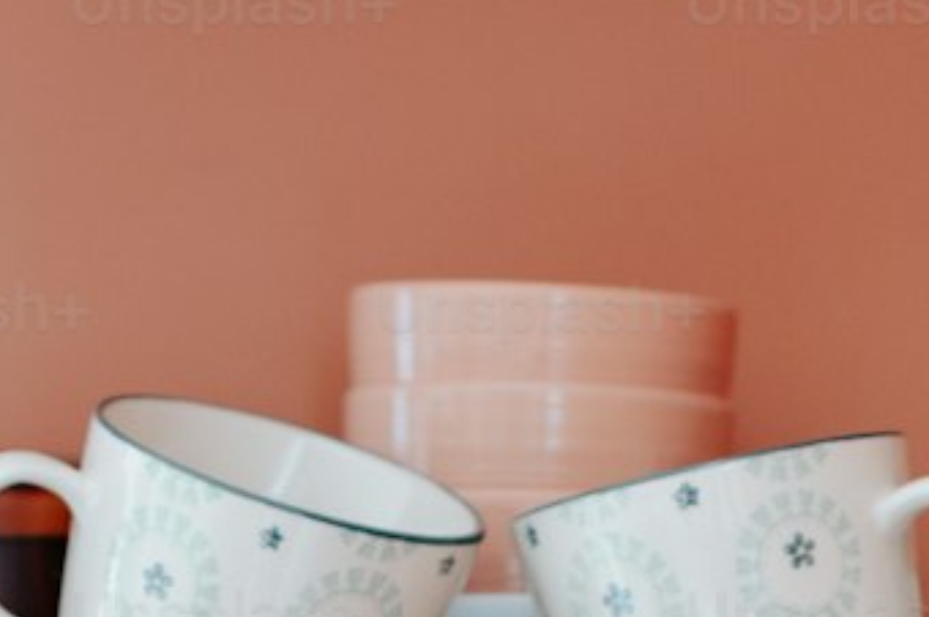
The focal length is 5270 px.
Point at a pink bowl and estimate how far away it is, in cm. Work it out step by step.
Pixel: (542, 334)
Edge pixels: (356, 326), (730, 342)
Span in the image = sqrt((730 - 356)^2 + (342 - 326)^2) = 374 px
Actual span: about 9.0 cm
Distance = focal length * actual span / span in the image = 5270 * 9.0 / 374 = 126.8 cm
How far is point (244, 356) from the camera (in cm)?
137.1
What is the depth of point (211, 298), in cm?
137.6
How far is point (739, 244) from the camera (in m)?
1.38
